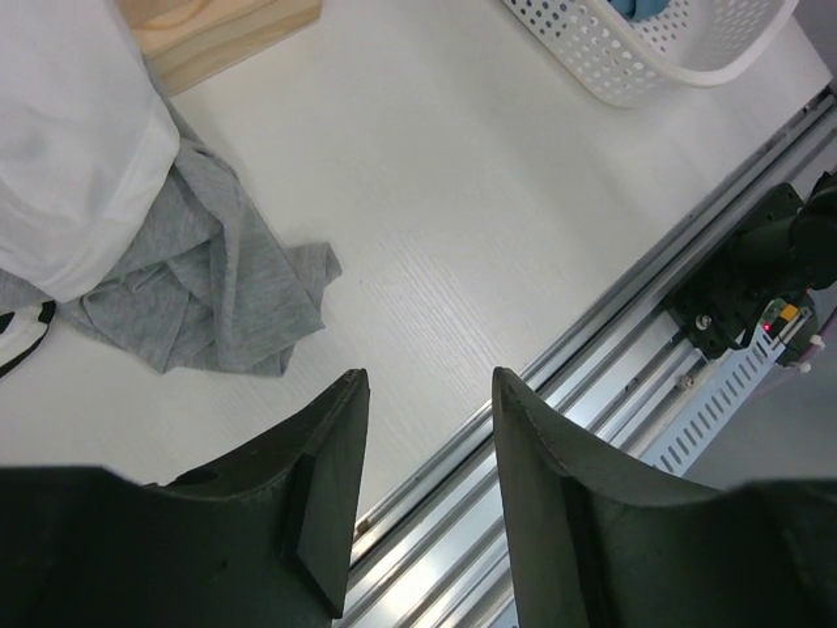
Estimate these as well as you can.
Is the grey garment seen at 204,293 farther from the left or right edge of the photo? Right.
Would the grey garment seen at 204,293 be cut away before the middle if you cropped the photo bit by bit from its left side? Yes.
